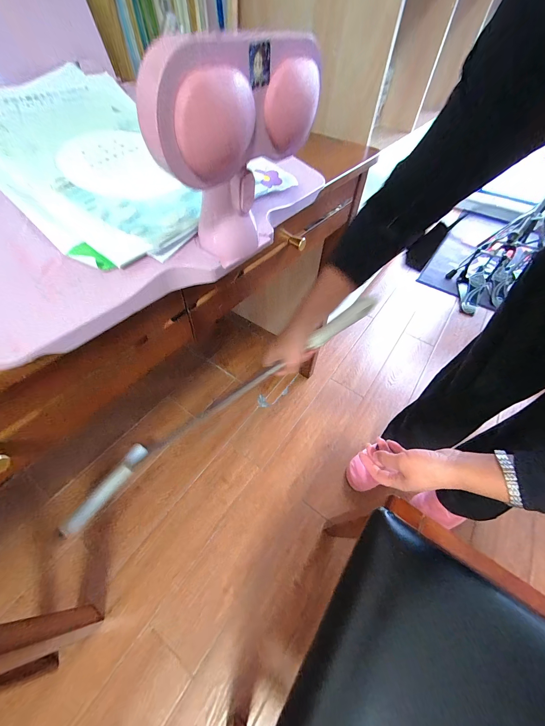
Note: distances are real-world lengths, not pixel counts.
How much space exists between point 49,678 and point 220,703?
36.9 cm

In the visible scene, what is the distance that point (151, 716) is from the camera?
56.8 cm

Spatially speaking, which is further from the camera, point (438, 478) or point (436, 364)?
point (436, 364)

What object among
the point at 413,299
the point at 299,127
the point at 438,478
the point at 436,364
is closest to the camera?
the point at 299,127

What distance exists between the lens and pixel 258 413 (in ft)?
3.221

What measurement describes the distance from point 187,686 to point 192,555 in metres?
0.238

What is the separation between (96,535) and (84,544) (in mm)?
36

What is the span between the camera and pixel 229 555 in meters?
0.731

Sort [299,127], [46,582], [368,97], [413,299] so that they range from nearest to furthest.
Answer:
[299,127], [368,97], [46,582], [413,299]

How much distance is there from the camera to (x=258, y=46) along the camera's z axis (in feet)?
0.528

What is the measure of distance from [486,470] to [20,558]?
103.6 centimetres

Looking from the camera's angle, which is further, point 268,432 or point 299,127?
point 268,432

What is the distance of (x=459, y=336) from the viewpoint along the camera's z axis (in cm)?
120.1

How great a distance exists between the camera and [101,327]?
0.749 feet

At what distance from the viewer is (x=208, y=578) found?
2.302ft

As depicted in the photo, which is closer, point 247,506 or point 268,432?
point 247,506

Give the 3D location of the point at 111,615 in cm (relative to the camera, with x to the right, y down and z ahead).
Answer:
(-38.5, 60.5, 64.6)

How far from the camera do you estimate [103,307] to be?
0.226 metres

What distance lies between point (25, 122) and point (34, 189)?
4.41 inches

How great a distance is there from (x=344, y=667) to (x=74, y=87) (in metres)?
0.808

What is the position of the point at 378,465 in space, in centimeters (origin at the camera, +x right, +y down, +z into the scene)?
(15.3, 14.7, 38.9)

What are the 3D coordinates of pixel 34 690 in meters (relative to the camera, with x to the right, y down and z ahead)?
(-0.498, 0.686, 0.565)

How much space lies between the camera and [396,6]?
42.1 centimetres
